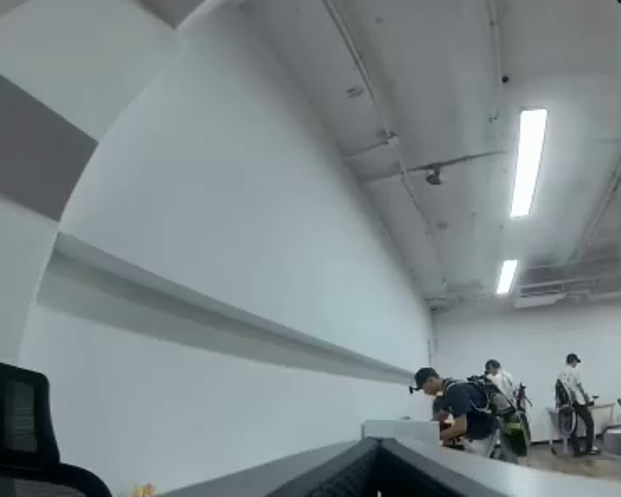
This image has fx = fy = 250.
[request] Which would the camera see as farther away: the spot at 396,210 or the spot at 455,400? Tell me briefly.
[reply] I'd go with the spot at 396,210.
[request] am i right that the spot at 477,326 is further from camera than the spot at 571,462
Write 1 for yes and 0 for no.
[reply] 1
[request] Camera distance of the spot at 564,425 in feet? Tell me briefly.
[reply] It's roughly 6.7 ft from the lens.
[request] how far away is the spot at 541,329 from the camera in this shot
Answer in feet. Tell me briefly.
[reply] 11.4 ft, roughly.
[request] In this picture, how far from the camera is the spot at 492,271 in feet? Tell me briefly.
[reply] Close to 12.2 ft.
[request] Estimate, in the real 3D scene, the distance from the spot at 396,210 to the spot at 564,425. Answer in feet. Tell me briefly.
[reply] Straight line: 14.3 ft.
